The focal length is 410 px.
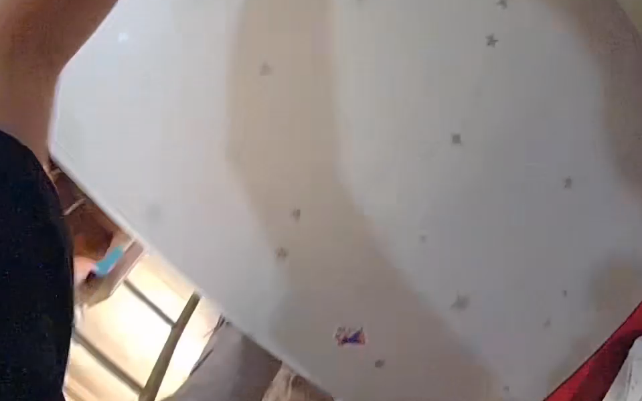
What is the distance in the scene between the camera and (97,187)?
1.267 ft

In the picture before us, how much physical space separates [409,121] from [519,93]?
0.405ft

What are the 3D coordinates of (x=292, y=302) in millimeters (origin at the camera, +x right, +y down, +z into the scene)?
(-30, 108, 424)

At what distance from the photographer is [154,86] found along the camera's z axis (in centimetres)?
36.4

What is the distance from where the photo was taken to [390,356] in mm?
448

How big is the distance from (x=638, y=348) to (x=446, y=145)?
42.1 centimetres

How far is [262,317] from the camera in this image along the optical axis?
1.413 ft

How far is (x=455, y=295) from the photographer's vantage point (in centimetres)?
43.3

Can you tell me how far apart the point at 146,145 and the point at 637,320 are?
0.68 meters

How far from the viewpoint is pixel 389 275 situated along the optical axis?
424 millimetres

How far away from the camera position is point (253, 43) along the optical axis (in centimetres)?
35.5

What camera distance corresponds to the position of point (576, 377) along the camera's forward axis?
47.4 cm

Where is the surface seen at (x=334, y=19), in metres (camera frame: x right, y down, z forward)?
(0.013, -0.165, 0.351)

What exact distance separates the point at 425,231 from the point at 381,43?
0.19m

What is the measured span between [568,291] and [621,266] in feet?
0.29

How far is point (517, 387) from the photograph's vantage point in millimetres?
470

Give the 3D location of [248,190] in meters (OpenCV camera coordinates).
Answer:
(-0.070, -0.010, 0.392)
